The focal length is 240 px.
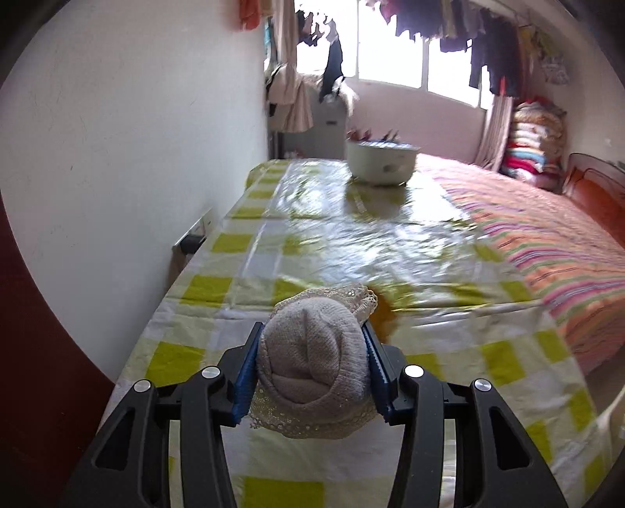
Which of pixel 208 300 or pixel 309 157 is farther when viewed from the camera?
pixel 309 157

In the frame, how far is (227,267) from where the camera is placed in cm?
30.9

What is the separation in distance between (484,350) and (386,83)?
2.670 m

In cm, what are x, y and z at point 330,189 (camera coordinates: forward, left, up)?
(57.4, -4.5, 18.7)

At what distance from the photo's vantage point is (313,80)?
58.54 inches

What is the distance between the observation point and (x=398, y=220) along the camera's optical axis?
0.441 meters

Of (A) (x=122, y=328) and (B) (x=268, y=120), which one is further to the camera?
(B) (x=268, y=120)

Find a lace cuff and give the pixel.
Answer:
(313,360)

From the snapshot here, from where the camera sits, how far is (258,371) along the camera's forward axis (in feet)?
0.272

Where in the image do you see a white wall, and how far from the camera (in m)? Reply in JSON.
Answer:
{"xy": [137, 137], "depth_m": 0.347}

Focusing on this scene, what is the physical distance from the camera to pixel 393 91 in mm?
1926

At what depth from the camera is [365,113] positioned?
2098 millimetres

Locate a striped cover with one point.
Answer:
[547,235]

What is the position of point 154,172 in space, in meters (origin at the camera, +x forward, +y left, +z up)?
(0.434, 0.365, 0.213)

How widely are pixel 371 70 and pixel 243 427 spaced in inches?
110.32

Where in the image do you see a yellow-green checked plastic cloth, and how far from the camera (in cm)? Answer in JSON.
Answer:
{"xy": [332, 235], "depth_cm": 38.7}

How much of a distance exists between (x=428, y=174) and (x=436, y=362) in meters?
0.874

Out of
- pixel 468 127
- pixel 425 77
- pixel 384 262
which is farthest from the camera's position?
pixel 468 127

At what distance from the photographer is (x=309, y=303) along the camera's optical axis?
0.304ft

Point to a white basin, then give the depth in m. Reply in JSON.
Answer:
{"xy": [381, 162], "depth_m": 0.565}

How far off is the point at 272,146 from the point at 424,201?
1380mm

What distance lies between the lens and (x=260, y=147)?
50.67 inches
